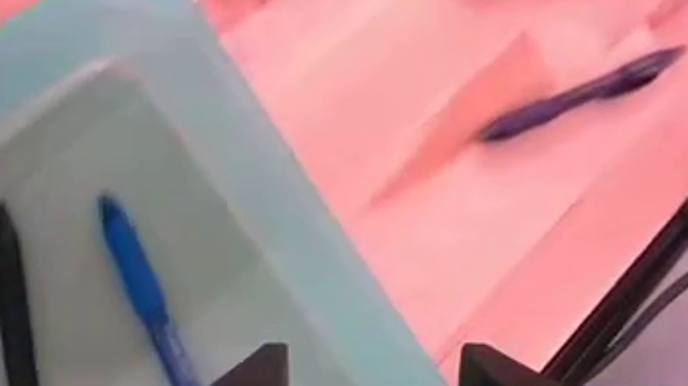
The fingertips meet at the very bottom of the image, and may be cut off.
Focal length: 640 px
Query: Would the hand remain short of the blue pen at [147, 301] following a 0.06 m forward move along its axis? Answer yes or no.
Result: yes
Query: From the tips of the fingers, how far forward along the approach axis is the dark pen at [16, 349], in meters?
Result: approximately 0.10 m
Query: Align with the blue pen at [147, 301]: left or right?
Result: left
Query: Please report the left/right offset of the dark pen at [16, 349] from the gripper. I need it in meters.
Result: left: 0.12 m
